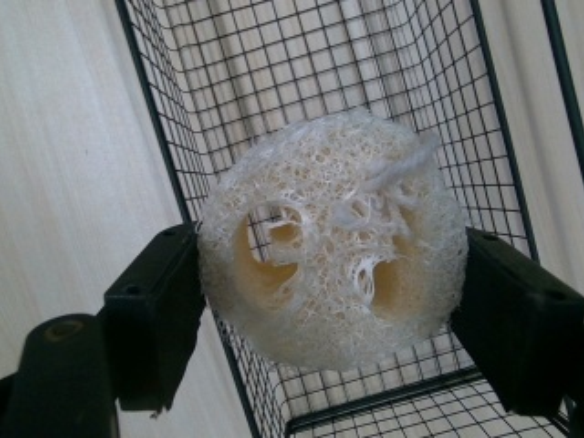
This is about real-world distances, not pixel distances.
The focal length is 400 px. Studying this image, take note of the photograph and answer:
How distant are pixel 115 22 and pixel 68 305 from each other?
0.183 metres

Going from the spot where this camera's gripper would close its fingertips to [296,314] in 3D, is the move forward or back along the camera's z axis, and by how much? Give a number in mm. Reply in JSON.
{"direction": "back", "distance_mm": 36}

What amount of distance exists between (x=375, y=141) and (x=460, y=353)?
24.3cm

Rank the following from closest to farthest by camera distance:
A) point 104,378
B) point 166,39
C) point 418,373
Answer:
1. point 104,378
2. point 166,39
3. point 418,373

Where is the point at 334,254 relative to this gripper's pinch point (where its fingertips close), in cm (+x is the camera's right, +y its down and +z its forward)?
(0.1, 0.0, -3.9)

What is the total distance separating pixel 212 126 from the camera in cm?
24.8

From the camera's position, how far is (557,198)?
255 millimetres

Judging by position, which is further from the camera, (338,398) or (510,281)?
(338,398)

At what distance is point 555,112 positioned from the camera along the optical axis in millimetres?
250

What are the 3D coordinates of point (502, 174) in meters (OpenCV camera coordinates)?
(0.133, -0.028, 0.252)

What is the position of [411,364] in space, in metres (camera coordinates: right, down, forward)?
(0.080, 0.097, 0.266)

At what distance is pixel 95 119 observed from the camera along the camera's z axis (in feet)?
0.808

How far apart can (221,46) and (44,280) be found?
7.42 inches

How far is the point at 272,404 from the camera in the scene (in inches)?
10.49

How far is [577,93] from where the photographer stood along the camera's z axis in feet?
0.818

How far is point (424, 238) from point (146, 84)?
5.47 inches

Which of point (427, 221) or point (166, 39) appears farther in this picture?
point (166, 39)

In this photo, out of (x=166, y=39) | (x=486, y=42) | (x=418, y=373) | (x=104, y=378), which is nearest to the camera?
(x=104, y=378)

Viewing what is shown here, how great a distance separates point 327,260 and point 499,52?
239 mm

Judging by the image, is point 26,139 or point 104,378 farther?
point 26,139

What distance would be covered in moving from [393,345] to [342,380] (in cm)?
20.5

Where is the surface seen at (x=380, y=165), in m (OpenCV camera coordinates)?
(0.015, -0.009, 0.070)

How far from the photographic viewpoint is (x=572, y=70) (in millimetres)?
248

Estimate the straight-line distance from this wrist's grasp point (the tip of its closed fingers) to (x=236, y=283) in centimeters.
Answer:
3.9

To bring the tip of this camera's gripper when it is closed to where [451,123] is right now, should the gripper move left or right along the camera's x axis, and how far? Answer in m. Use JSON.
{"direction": "right", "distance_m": 0.093}

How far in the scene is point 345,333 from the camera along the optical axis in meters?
0.077

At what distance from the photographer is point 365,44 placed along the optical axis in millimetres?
245
